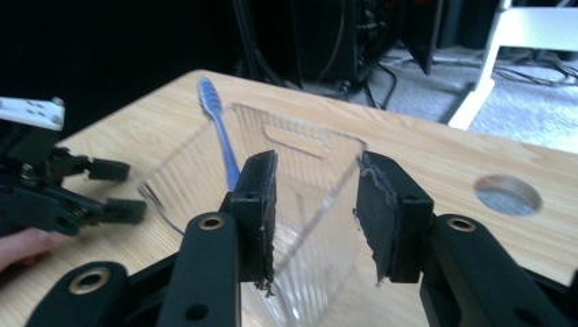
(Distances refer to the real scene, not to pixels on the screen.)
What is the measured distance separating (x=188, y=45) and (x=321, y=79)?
2.598 ft

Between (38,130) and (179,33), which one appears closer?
(38,130)

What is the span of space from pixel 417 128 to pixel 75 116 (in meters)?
1.06

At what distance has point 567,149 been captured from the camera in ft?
3.56

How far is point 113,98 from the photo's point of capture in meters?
1.04

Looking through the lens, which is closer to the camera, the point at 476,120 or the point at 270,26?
the point at 476,120

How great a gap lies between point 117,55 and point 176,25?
26.0 cm

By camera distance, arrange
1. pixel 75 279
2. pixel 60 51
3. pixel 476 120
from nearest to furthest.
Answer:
pixel 75 279 < pixel 60 51 < pixel 476 120

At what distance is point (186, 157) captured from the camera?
20.0 cm

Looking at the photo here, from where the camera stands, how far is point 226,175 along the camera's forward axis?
0.745ft

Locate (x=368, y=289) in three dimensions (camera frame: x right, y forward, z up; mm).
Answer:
(58, 215, -92)

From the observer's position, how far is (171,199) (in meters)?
0.20

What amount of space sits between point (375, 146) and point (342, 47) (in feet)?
4.30

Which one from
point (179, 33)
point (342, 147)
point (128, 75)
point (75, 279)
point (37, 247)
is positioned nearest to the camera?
point (75, 279)

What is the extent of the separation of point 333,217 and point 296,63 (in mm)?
1483

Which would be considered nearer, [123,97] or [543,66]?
[123,97]

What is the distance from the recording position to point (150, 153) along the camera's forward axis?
1.311 ft

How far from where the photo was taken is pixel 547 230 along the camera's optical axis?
0.748ft

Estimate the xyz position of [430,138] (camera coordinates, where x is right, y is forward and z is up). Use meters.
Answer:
(0.159, 0.332, 0.028)

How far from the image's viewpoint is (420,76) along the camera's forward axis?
1685mm

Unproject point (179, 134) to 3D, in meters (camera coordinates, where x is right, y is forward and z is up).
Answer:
(-0.156, 0.423, 0.041)

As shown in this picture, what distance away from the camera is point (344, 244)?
182 mm

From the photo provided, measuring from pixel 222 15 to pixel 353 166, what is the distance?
135.9cm
